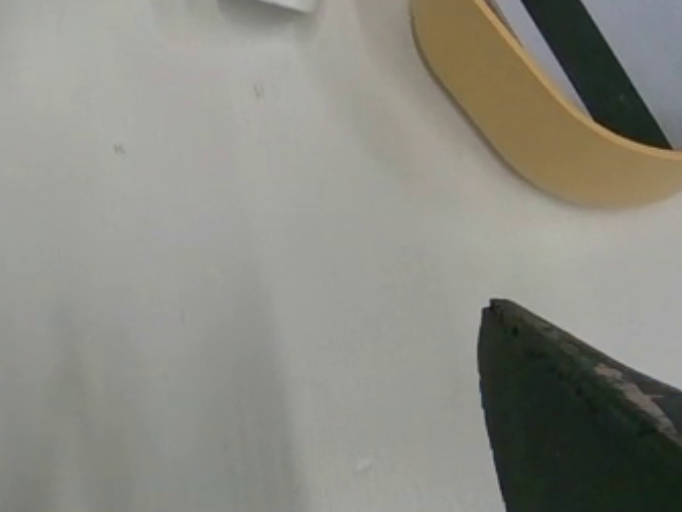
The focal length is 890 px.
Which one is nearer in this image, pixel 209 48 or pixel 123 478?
pixel 123 478

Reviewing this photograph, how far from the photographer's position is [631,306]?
25.2 centimetres

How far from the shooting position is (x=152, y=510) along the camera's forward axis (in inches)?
8.17

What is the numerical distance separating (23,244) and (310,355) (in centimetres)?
7.9

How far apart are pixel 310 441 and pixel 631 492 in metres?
0.131

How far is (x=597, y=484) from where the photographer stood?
0.106m

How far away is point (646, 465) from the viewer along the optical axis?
0.094 meters

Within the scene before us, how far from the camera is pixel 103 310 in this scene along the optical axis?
22.0 cm

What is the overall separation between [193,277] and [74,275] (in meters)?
0.031

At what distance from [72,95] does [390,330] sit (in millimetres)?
107

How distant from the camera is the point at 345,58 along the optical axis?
0.258 metres

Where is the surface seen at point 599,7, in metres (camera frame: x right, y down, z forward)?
(0.067, -0.066, 0.240)

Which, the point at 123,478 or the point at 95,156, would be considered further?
the point at 95,156

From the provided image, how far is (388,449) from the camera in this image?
0.225m

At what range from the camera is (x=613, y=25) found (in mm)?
240

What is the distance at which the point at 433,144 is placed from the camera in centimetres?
25.5

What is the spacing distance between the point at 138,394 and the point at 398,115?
107mm

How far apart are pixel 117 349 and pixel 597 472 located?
0.140 meters

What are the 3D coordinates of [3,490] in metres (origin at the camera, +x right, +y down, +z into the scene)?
(-0.079, 0.055, 0.201)

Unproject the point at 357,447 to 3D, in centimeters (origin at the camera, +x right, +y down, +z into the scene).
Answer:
(0.3, 4.7, 22.3)

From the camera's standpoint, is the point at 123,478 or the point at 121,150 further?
the point at 121,150
